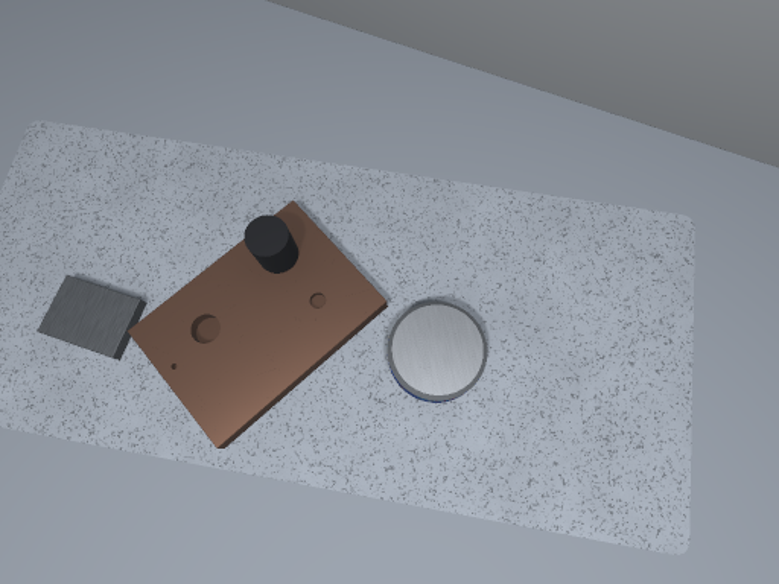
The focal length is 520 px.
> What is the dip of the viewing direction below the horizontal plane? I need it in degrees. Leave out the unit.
74
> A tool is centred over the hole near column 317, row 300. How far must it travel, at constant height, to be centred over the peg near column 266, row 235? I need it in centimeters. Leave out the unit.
6
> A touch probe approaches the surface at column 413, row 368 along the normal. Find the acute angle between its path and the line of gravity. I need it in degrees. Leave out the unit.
0
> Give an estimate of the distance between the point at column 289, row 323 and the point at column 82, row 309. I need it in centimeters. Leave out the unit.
19
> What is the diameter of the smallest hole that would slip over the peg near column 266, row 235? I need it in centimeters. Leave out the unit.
4
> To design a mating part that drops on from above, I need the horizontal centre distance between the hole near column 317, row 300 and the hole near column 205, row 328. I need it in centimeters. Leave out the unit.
10
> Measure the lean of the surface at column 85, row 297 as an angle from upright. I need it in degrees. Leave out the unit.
90
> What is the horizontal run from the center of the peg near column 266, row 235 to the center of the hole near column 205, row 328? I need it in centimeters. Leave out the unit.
9
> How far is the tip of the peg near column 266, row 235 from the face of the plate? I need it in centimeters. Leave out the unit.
5
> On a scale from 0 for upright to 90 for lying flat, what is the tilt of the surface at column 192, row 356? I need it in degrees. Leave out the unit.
90
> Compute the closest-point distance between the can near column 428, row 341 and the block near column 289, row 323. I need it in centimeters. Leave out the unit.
2
